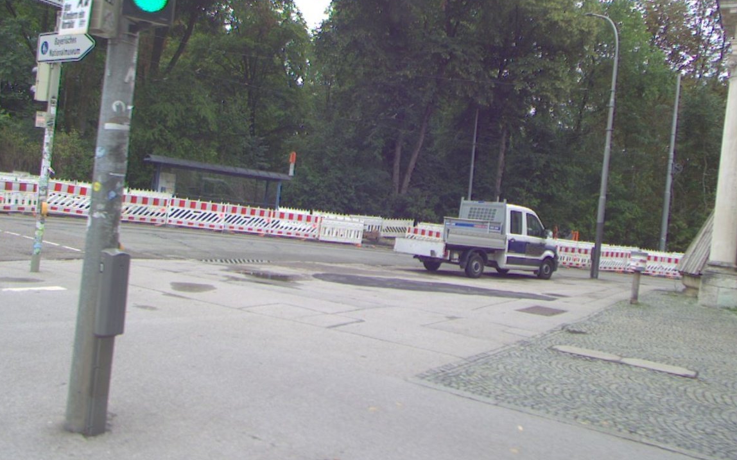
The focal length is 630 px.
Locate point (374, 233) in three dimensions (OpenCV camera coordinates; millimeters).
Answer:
(313, 140, 31896)

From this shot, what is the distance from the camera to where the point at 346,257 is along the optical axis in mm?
21526

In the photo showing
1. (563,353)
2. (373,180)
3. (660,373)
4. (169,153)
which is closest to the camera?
(660,373)

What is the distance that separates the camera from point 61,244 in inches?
571

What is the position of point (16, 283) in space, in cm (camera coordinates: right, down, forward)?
(-480, 71, 872)

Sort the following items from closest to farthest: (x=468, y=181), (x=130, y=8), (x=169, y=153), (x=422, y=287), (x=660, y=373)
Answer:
1. (x=130, y=8)
2. (x=660, y=373)
3. (x=422, y=287)
4. (x=169, y=153)
5. (x=468, y=181)

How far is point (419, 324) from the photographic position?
8.74 meters

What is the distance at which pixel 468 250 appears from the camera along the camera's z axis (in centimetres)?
1884

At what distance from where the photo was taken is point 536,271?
21.1 meters

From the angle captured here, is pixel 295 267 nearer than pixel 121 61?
No

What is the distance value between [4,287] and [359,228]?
19.7 meters

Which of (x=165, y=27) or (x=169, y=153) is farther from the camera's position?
(x=169, y=153)

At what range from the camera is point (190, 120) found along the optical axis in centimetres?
3103

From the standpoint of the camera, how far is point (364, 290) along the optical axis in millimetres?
12232

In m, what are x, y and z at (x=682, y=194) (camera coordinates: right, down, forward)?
(21.18, -2.30, 42.29)

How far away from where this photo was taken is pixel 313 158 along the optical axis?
35.3m

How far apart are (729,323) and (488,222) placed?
8.06 metres

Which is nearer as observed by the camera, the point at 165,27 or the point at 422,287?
the point at 165,27

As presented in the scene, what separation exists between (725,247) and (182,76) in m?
26.4

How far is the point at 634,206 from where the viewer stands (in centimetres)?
3985

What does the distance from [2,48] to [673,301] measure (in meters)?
27.5

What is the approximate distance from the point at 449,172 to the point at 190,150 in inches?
638

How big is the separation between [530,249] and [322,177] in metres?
16.5
